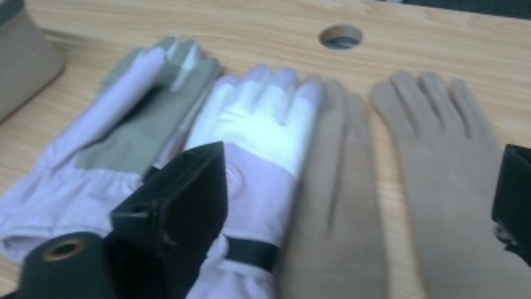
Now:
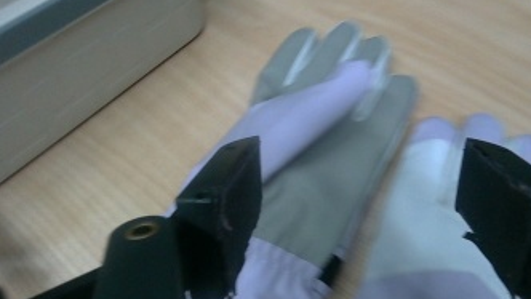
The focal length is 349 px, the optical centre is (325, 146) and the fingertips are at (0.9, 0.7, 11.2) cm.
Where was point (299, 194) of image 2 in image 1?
[128, 139]
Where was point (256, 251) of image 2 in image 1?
[94, 175]
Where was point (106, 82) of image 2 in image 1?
out of view
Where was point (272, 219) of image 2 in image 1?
[108, 157]
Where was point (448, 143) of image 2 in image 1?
[230, 87]
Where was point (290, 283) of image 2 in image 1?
[119, 187]
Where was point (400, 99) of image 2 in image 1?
[205, 72]
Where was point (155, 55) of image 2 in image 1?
[22, 91]
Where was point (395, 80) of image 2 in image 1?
[202, 62]
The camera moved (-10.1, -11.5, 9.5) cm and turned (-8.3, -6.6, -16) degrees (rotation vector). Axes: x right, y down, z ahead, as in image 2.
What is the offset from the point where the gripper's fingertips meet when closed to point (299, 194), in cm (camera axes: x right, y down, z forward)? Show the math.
In image 1: (128, 139)
Lens distortion: small
With the camera's turn undone = (128, 139) rotated by (8.3, 6.6, 16) degrees = (190, 43)
Disparity in y = 43 - 194 = -151 px
Pixels from centre = 43 - 146 = -103 px
Depth = (focal length * move down - pixels from centre * move ahead) / disparity = (349 * (-11.5) - (-103) * 9.5) / (-151) = (-4013.5 - (-978.5)) / (-151) = -3035 / (-151) = 20.1 cm
Right of the camera = (x - centre x) * depth / focal length = (299 - 325) * 20.1 / 349 = -1.5 cm
Down from the camera = (y - centre y) * depth / focal length = (194 - 146) * 20.1 / 349 = 2.8 cm
From the fingertips = (right, down, depth) - fingertips = (-1.5, 2.8, 20.1) - (0.9, 0.7, 11.2) = (-2.4, 2.1, 8.9) cm
Between the fingers? no
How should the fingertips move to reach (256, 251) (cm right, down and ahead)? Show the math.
In image 1: (94, 175)
Lens distortion: small
With the camera's turn undone = (94, 175) rotated by (8.3, 6.6, 16) degrees = (153, 69)
Disparity in y = 69 - 251 = -182 px
Pixels from centre = 69 - 146 = -77 px
Depth = (focal length * move down - pixels from centre * move ahead) / disparity = (349 * (-11.5) - (-77) * 9.5) / (-182) = (-4013.5 - (-731.5)) / (-182) = -3282 / (-182) = 18.0 cm
Right of the camera = (x - centre x) * depth / focal length = (256 - 325) * 18.0 / 349 = -3.6 cm
Down from the camera = (y - centre y) * depth / focal length = (251 - 146) * 18.0 / 349 = 5.4 cm
From the fingertips = (right, down, depth) - fingertips = (-3.6, 5.4, 18.0) - (0.9, 0.7, 11.2) = (-4.5, 4.7, 6.8) cm
Between the fingers? no
